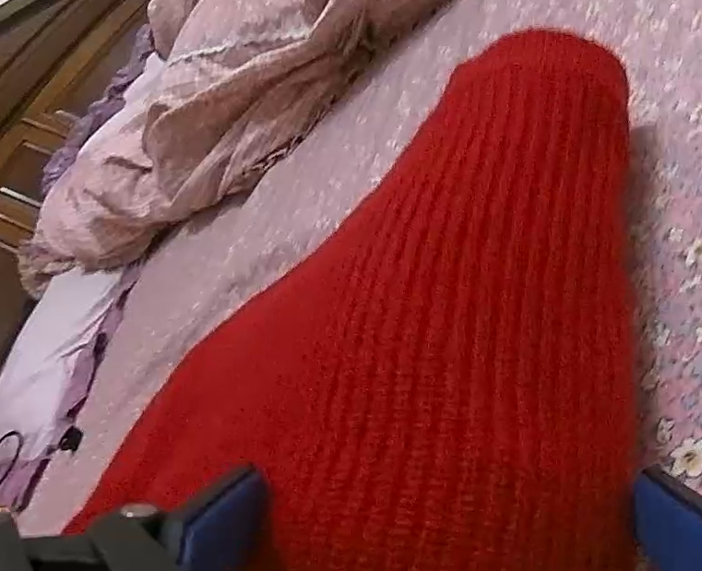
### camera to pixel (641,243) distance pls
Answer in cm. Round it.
22 centimetres

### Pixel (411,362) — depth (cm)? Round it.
15 centimetres

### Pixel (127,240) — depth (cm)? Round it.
94 centimetres

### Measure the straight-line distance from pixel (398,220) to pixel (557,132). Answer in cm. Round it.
6 centimetres

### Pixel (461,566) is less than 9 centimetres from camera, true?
No

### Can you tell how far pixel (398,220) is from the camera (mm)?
178 millimetres

